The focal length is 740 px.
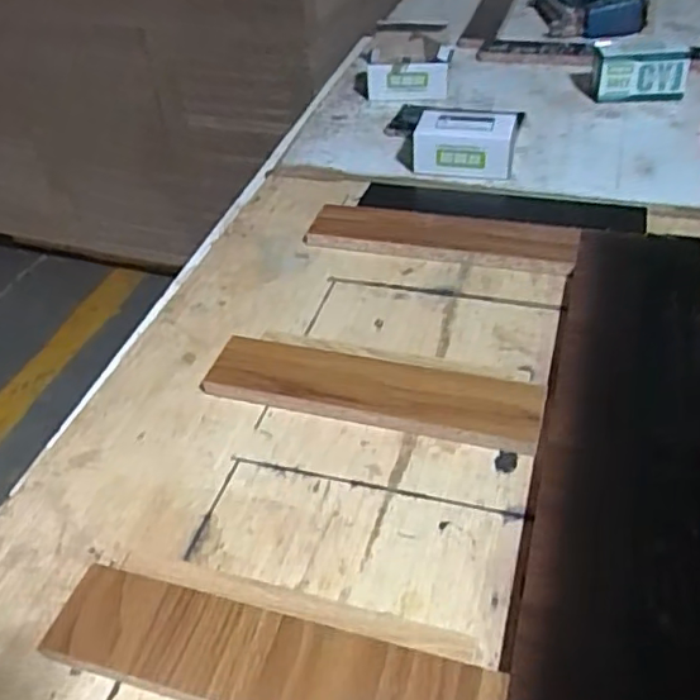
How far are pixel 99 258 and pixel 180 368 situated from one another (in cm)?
173.8

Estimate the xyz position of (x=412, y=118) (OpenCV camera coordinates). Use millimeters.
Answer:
(85, -318, 1019)

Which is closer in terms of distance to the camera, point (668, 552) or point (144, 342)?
point (668, 552)

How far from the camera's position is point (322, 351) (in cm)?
64.0

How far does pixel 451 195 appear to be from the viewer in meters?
0.821

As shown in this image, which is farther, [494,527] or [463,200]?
[463,200]

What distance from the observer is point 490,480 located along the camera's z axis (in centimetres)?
53.5

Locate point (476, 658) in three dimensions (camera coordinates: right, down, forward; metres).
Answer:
(0.073, 0.177, 0.426)

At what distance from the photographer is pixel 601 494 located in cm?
50.1

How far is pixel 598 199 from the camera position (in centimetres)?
80.6

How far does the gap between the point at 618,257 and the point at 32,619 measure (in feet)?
1.901

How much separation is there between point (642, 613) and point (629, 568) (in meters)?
0.030

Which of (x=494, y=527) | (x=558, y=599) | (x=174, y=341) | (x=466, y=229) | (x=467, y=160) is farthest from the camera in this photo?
(x=467, y=160)

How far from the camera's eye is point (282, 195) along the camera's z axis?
87.2 cm

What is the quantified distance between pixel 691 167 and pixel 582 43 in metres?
0.428

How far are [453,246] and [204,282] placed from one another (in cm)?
25.5

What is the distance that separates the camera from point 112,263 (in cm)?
226.7

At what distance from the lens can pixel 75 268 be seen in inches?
92.01

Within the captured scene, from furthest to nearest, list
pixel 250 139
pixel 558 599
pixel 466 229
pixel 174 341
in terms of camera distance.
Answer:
pixel 250 139 → pixel 466 229 → pixel 174 341 → pixel 558 599

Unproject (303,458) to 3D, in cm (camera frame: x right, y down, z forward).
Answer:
(-3.5, 8.2, 56.2)

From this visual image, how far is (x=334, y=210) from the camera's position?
0.810 metres

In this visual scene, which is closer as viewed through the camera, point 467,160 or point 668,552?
point 668,552

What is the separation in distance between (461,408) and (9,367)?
71.83 inches
